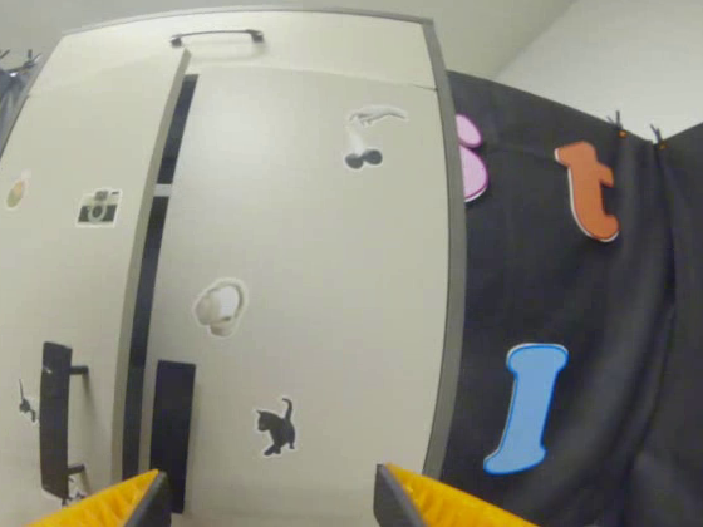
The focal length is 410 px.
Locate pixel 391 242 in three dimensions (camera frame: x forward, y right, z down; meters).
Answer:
(0.358, 0.036, -0.021)

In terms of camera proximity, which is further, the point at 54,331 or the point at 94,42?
the point at 94,42

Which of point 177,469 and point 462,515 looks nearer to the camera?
point 462,515

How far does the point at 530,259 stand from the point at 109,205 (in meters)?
0.75

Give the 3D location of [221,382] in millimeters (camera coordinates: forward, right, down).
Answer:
(306, -106, 112)

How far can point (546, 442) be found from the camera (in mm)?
717

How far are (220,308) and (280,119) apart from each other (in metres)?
0.22

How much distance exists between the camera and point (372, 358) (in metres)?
0.33

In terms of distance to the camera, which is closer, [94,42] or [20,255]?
[20,255]

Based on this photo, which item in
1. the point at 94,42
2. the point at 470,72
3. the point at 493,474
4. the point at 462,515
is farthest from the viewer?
the point at 470,72

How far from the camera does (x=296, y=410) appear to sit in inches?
12.26

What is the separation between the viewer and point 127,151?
29.8 centimetres

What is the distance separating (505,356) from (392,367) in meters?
0.50

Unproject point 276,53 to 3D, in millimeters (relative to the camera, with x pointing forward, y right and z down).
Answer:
(426, -74, -294)

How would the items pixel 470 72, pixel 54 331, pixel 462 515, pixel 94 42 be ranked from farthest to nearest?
pixel 470 72, pixel 94 42, pixel 54 331, pixel 462 515

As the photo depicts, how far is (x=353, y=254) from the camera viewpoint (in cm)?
34.9

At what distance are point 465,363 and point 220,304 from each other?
56.3 centimetres

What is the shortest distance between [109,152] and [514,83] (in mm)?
2033

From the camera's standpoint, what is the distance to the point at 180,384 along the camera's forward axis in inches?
11.75

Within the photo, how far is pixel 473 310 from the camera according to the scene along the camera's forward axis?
0.76m

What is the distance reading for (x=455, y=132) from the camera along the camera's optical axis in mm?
410

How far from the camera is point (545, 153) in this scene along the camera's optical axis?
829mm

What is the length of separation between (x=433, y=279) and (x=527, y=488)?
71.1 cm
